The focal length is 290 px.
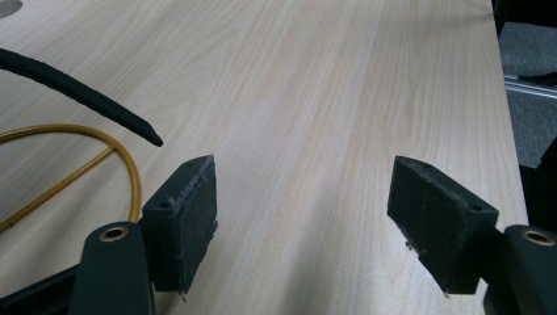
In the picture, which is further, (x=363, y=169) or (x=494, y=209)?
(x=363, y=169)

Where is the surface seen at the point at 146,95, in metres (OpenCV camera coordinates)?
(-0.107, -0.051, 0.229)

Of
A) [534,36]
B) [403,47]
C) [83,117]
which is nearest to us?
[83,117]

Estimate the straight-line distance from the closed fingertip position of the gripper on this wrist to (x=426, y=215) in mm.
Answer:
46

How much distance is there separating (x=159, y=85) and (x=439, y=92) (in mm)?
225

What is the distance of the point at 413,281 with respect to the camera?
14.3 centimetres

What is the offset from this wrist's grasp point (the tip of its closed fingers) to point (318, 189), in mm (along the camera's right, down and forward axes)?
(15, 12, 62)

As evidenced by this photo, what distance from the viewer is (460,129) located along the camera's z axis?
0.200 m

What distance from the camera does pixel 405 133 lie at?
199 mm

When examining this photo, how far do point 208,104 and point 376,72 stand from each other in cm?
14.0

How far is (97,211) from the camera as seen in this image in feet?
0.559

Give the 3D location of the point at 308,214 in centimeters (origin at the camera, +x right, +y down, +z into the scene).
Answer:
(1.7, 3.3, 16.6)

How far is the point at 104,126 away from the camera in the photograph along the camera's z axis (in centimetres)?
21.1

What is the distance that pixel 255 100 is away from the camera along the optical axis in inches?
8.74

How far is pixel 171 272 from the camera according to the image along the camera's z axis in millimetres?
72

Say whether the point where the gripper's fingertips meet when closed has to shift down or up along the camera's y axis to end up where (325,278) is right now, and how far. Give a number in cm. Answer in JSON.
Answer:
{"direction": "down", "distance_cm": 5.5}

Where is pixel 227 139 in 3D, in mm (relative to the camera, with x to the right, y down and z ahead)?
(-35, -13, 200)

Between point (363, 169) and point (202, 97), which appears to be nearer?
point (363, 169)

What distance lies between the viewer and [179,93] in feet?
0.752

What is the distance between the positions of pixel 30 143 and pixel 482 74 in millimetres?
353

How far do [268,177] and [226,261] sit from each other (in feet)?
0.184

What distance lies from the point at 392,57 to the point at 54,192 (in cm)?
27.3

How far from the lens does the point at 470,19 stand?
0.280 meters

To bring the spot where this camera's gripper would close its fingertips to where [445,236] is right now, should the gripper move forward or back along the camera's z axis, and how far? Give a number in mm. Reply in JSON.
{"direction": "back", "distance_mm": 38}

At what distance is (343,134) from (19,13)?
37.5cm

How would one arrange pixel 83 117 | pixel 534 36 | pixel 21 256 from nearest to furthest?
pixel 21 256 < pixel 83 117 < pixel 534 36

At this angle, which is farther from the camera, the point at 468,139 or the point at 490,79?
the point at 490,79
